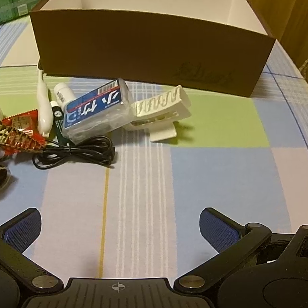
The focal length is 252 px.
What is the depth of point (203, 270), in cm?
6.2
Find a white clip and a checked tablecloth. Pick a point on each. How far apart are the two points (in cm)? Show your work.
White clip: at (160, 115), depth ≈ 28.4 cm
Checked tablecloth: at (186, 186), depth ≈ 27.4 cm
Offset across the image ≈ 8.5 cm
Depth offset = 28.4 - 27.4 = 1.0 cm
Straight-line distance = sqrt(offset across the image^2 + depth offset^2) = sqrt(8.5^2 + 1.0^2) = 8.6 cm
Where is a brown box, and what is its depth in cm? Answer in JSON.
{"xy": [152, 51], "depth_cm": 32.3}
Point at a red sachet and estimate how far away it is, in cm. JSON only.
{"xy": [21, 124], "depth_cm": 29.0}
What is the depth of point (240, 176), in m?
0.28
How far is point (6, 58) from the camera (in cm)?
42.4
